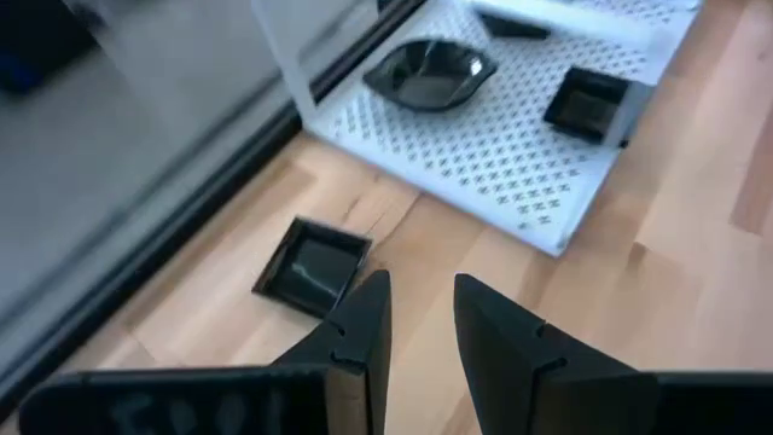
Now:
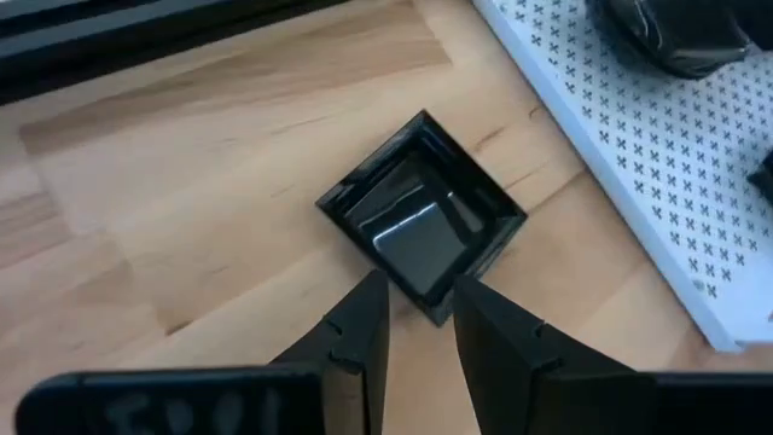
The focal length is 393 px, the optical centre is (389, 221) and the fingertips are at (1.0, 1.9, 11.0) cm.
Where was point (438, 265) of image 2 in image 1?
[338, 294]
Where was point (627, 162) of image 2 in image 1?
[451, 171]
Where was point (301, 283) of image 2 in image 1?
[262, 339]
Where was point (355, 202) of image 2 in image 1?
[280, 281]
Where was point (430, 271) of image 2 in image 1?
[335, 300]
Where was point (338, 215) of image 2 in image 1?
[273, 291]
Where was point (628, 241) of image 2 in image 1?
[467, 220]
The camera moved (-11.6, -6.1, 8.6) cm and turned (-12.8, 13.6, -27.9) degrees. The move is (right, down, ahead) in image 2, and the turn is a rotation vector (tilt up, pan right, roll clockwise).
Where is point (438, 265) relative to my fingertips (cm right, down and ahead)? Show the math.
Match in image 1: (338, 294)
Lens distortion: small
Corrected for the turn = (338, 294) rotated by (12.8, -13.6, 27.9) degrees = (233, 153)
Disparity in x = 233 - 438 = -205 px
Pixels from centre = 233 - 389 = -156 px
Depth = (focal length * move right - pixels from centre * move ahead) / disparity = (393 * (-11.6) - (-156) * 8.6) / (-205) = (-4558.8 - (-1341.6)) / (-205) = -3217.2 / (-205) = 15.7 cm
Right of the camera = (x - centre x) * depth / focal length = (438 - 389) * 15.7 / 393 = 2.0 cm
Down from the camera = (y - centre y) * depth / focal length = (265 - 221) * 15.7 / 393 = 1.8 cm
Offset = (right, down, depth) - fingertips = (2.0, 1.8, 15.7) - (1.0, 1.9, 11.0) = (1.0, -0.1, 4.7) cm
Between the fingers? no
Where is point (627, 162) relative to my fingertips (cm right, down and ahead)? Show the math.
Match in image 1: (451, 171)
Lens distortion: small
Corrected for the turn = (451, 171) rotated by (12.8, -13.6, 27.9) degrees = (399, 97)
Disparity in x = 399 - 627 = -228 px
Pixels from centre = 399 - 389 = 10 px
Depth = (focal length * move right - pixels from centre * move ahead) / disparity = (393 * (-11.6) - 10 * 8.6) / (-228) = (-4558.8 - 86) / (-228) = -4644.8 / (-228) = 20.4 cm
Right of the camera ~ 12.5 cm
Down from the camera ~ -3.1 cm
Offset = (right, down, depth) - fingertips = (12.5, -3.1, 20.4) - (1.0, 1.9, 11.0) = (11.5, -5.0, 9.4) cm
Between the fingers? no
